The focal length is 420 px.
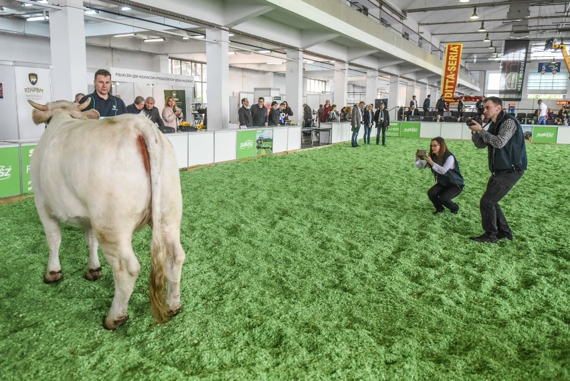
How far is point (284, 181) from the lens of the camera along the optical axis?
8945 mm

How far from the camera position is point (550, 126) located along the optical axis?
60.7 ft

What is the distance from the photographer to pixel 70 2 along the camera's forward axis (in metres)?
7.77

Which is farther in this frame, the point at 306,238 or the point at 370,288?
the point at 306,238

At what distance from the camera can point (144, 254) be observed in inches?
175

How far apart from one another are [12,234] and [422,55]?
27177mm

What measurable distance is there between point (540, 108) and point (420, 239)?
20827 mm

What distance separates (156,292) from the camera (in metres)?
2.71

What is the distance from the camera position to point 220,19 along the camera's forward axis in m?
12.2

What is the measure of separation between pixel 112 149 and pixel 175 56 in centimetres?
2361

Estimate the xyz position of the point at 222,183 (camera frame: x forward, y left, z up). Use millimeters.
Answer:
(8586, 1276, 136)

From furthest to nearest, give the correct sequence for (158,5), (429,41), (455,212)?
(429,41), (158,5), (455,212)

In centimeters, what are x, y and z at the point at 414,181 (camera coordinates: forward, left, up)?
(924, -284, 19)

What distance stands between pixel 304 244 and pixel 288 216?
1.26 meters

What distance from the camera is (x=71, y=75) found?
7930 millimetres

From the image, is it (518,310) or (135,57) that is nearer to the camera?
(518,310)

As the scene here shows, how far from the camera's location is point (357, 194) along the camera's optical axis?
7812 millimetres

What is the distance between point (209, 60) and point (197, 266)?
9748 millimetres

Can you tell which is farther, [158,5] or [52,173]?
[158,5]

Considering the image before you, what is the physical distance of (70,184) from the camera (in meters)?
2.73

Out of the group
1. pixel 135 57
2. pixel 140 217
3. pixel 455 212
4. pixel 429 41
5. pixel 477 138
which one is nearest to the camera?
pixel 140 217

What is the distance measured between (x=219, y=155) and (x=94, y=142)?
8.89 m

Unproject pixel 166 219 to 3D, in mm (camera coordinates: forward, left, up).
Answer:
(2840, 797, -199)
